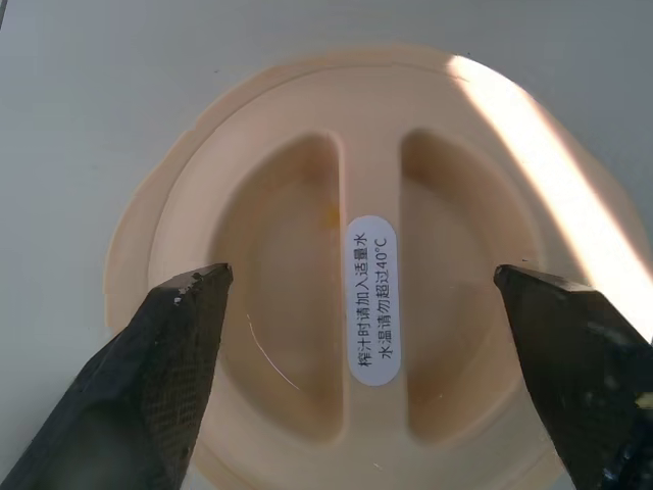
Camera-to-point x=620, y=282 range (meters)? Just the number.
0.101
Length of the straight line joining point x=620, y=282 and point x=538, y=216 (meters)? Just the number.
0.026
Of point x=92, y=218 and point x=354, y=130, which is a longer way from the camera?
point x=92, y=218
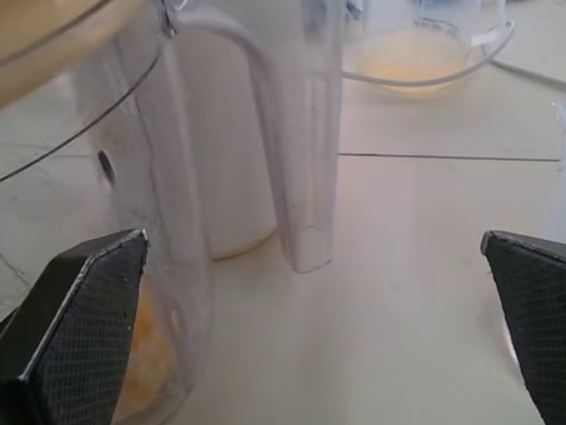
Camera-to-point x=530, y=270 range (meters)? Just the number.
0.087
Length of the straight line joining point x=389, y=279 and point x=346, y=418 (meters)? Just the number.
0.077
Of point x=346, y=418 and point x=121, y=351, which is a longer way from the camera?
point x=346, y=418
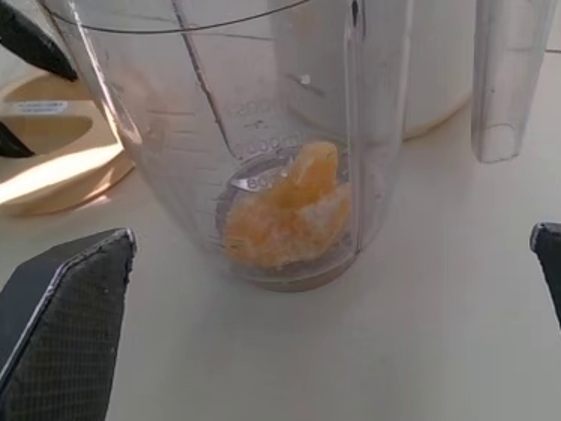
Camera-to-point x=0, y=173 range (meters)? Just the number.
0.347
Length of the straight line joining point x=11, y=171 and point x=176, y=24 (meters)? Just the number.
0.241
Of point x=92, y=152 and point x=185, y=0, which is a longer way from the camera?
point x=92, y=152
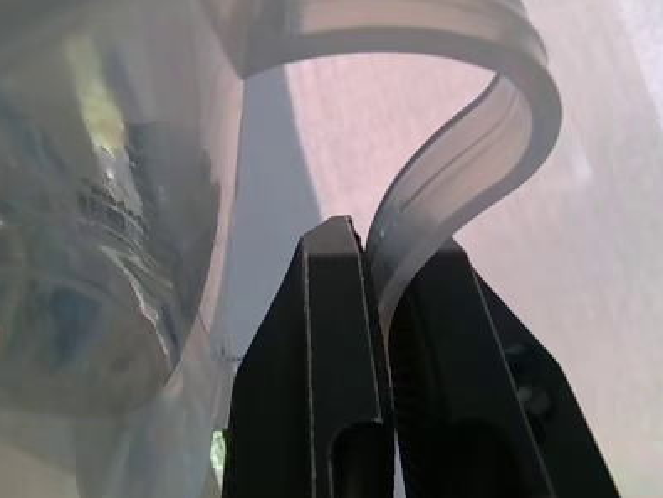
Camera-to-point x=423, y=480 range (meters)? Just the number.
0.073
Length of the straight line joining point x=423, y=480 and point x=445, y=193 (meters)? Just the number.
0.032
